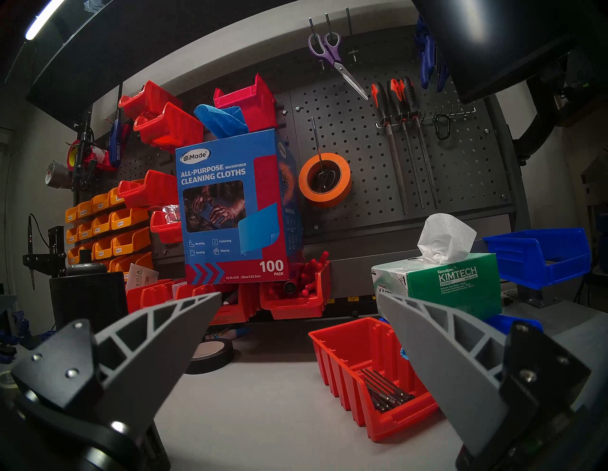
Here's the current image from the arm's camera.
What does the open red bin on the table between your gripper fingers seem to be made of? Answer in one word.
Plastic

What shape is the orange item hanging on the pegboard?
A round ring

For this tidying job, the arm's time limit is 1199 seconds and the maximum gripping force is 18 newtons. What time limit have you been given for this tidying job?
The time limit is 1199 seconds.

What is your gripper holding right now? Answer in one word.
Nothing

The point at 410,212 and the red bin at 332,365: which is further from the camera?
It's the point at 410,212.

